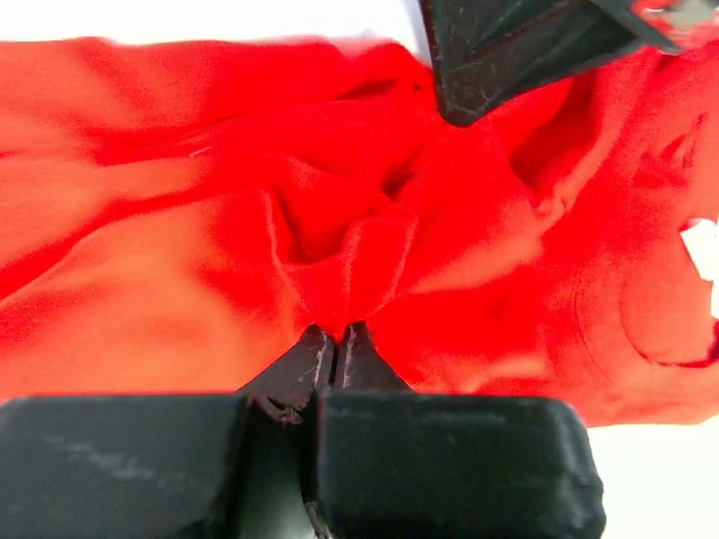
The range from the camera to the spot at (139, 246) is 17 cm.
The camera is separated from the spot at (293, 274) by 18 cm.
Between the red t-shirt at (169, 258) and the spot at (10, 184), the distance is 6 cm.
The z-distance from the camera to the spot at (91, 122) is 16 cm.
